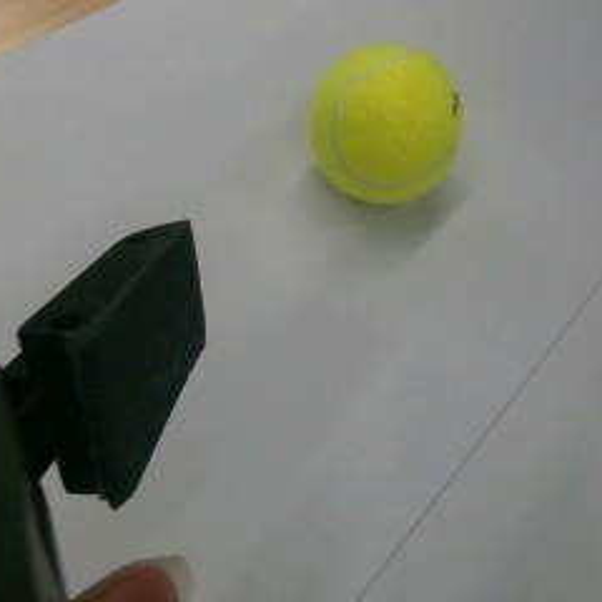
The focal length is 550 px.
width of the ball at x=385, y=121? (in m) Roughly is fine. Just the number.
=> 0.06
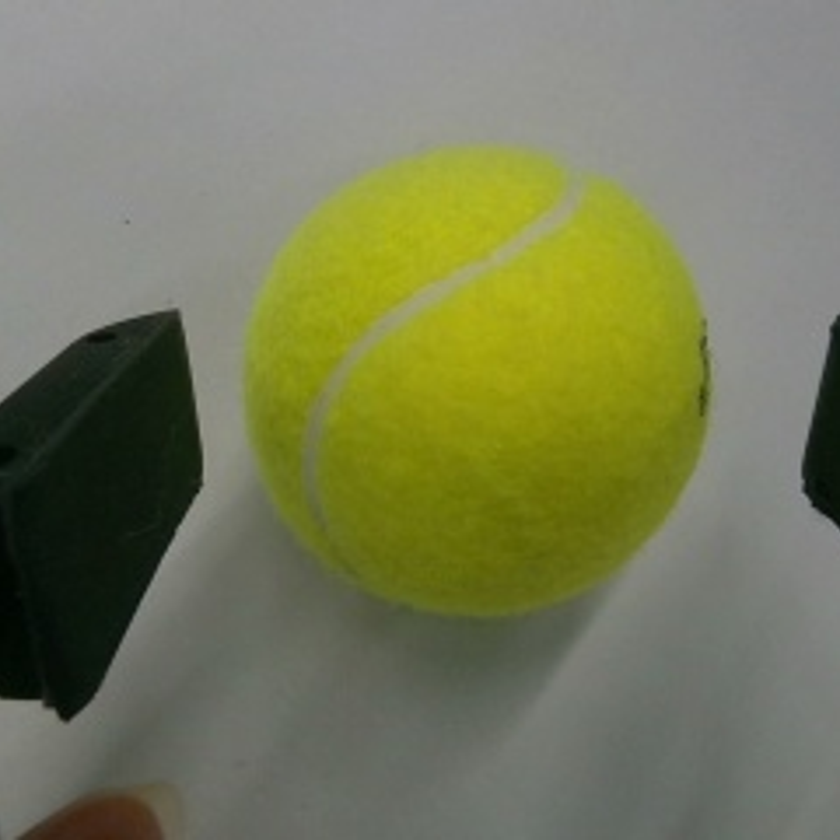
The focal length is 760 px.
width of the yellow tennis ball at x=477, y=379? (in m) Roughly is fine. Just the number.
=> 0.06
